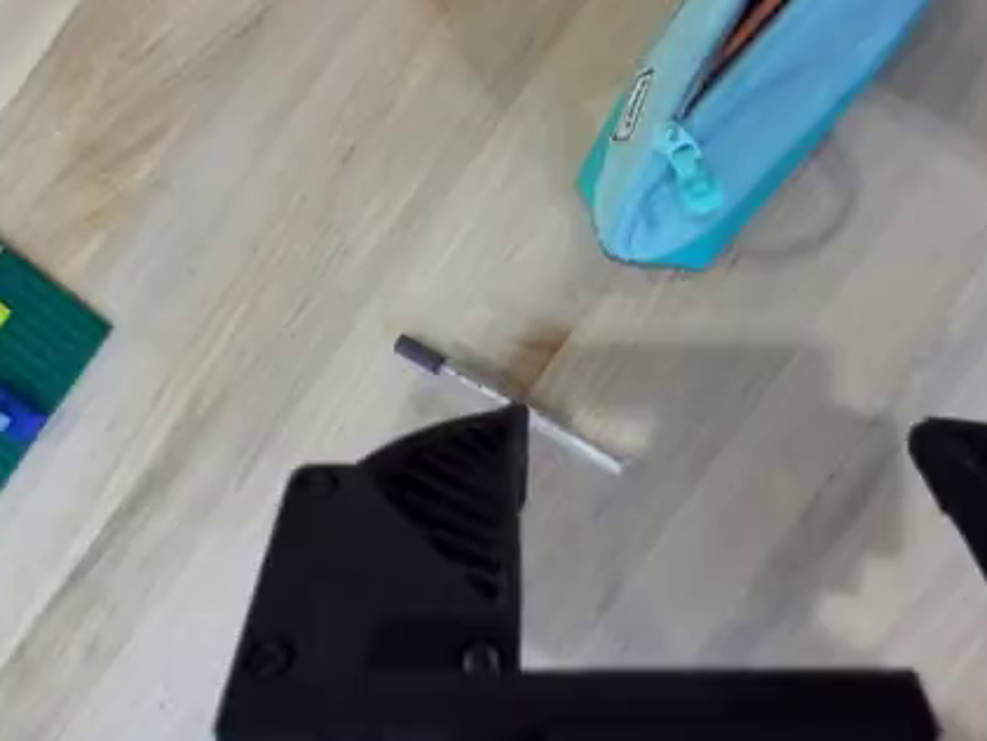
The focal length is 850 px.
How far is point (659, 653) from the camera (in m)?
0.401
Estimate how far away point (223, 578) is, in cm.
42.5
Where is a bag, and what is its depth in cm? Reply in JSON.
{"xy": [798, 15], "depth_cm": 32.6}
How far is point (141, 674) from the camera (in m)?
0.425
